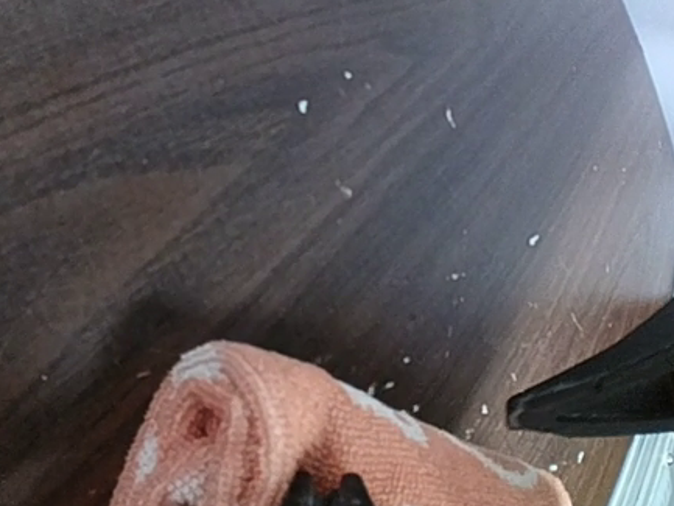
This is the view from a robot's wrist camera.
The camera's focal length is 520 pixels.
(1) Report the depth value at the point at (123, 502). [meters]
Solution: 0.083 m.
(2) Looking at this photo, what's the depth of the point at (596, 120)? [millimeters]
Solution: 291 mm.
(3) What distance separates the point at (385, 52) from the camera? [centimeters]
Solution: The point at (385, 52) sits about 15.8 cm away.
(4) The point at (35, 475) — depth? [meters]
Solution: The depth is 0.081 m.
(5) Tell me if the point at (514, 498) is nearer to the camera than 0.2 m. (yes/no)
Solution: yes
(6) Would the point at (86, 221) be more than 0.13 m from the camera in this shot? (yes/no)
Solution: no
